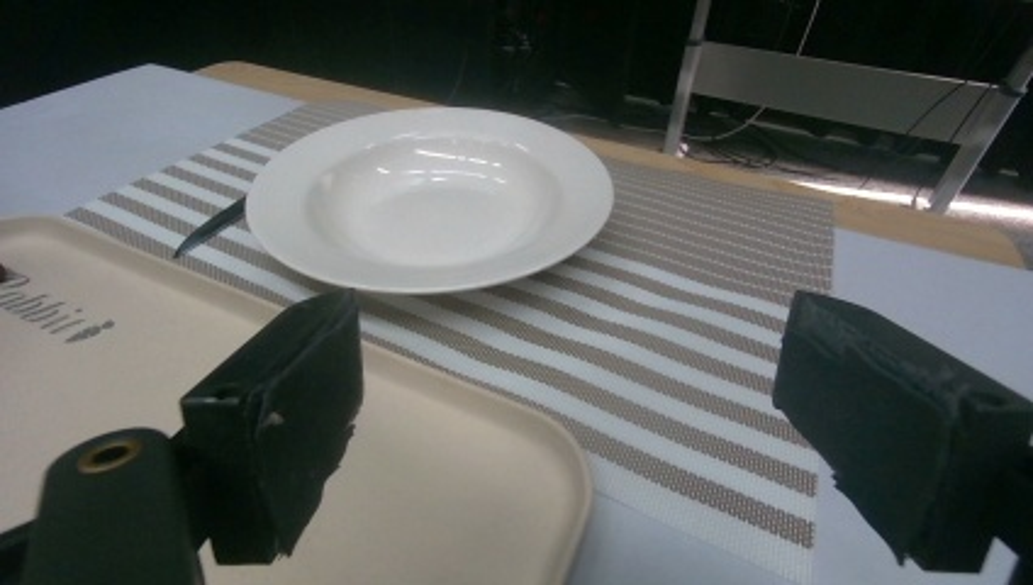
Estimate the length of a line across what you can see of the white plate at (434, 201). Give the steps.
Actual size ≈ 20.7 cm
Edges: (247, 199), (612, 199)
Size in the image = 612 − 247 = 365 px
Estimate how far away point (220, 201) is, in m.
0.358
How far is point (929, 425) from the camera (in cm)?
6.2
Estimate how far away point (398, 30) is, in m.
1.445
